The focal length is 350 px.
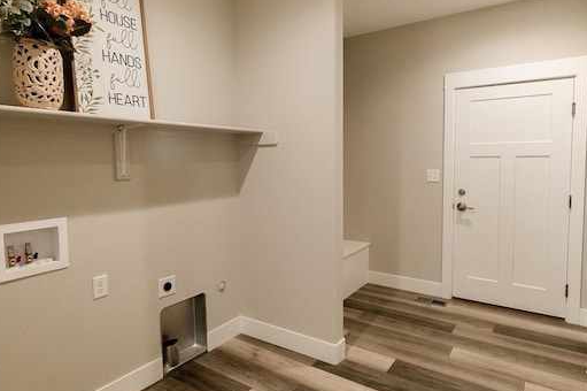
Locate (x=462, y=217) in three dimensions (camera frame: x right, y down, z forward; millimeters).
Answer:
(1558, 205, 3116)

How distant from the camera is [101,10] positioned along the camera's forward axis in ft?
5.97

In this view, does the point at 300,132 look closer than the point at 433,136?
Yes

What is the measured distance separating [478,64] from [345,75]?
4.35ft

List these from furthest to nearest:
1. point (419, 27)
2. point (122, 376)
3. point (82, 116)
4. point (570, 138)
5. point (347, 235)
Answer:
point (347, 235) > point (419, 27) > point (570, 138) > point (122, 376) > point (82, 116)

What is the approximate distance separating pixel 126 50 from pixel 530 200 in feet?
10.3

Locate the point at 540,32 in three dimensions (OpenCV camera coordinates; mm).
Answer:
(1979, -1301, 2625)

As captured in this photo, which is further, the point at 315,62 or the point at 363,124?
the point at 363,124

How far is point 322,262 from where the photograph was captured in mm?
2302

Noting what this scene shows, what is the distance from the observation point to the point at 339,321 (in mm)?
2318

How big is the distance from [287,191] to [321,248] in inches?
18.0

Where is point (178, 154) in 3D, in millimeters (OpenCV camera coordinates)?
(-725, -262, 2251)

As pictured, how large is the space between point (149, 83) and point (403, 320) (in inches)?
100

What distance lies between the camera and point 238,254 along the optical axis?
2723mm

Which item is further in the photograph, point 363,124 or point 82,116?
point 363,124

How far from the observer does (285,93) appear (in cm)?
236

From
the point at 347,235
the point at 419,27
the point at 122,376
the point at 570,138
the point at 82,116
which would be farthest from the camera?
the point at 347,235

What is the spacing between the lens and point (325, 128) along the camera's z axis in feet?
7.23

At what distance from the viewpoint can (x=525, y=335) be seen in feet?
8.34

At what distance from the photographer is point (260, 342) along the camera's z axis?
8.60 ft

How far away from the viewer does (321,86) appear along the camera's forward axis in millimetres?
2194

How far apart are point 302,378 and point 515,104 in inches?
105

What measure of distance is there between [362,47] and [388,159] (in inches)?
47.2
